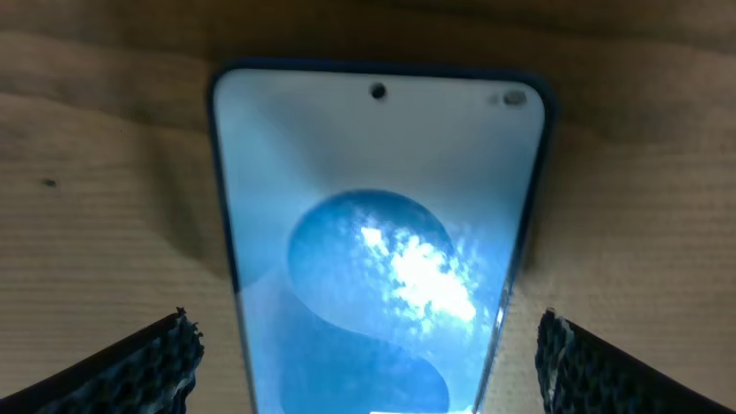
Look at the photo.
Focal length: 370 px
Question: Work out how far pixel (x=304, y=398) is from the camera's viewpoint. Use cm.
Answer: Maybe 12.1 cm.

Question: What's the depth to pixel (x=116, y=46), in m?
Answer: Its depth is about 0.085 m.

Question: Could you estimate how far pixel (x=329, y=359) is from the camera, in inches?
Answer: Close to 4.4 in.

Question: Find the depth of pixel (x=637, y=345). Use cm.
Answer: I'd estimate 11.6 cm.

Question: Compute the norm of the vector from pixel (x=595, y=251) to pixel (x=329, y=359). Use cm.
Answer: I get 8.2 cm.

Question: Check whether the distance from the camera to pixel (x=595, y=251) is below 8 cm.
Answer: no

